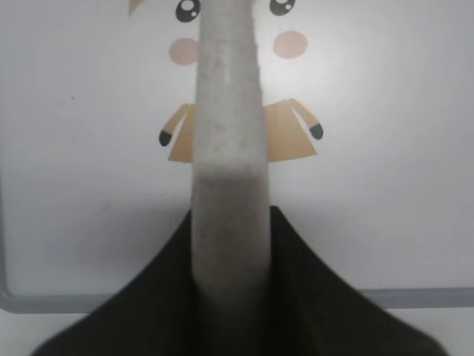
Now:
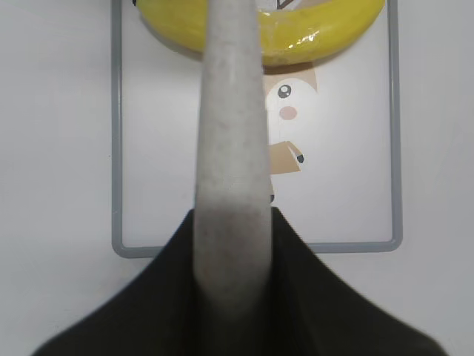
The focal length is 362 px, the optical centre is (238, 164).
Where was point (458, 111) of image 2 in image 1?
out of view
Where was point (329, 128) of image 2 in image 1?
[374, 70]
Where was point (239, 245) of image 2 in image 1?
moved
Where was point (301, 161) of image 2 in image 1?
[317, 136]
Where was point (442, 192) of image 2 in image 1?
out of view
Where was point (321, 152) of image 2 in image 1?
[356, 117]
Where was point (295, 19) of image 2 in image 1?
out of view
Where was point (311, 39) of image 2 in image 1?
out of view
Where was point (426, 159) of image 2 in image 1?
out of view
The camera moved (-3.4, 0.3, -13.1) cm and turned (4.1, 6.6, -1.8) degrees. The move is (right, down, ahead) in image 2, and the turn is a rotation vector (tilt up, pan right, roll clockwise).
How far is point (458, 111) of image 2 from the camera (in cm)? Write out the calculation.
Same point in image 1: out of view, so can't triangulate
Estimated depth ≈ 28.9 cm
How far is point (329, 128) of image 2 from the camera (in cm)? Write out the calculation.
Same point in image 1: (374, 70)
Lens distortion: small
With the camera's turn undone = (374, 70) rotated by (-4.1, -6.6, 1.8) degrees = (329, 103)
Disparity in y = 103 - 128 = -25 px
Pixels from centre = 103 - 164 = -61 px
Depth = (focal length × move down - pixels from centre × move ahead) / disparity = (362 × 0.3 - (-61) × (-13.1)) / (-25) = (108.6 - 799.1) / (-25) = -690.5 / (-25) = 27.6 cm
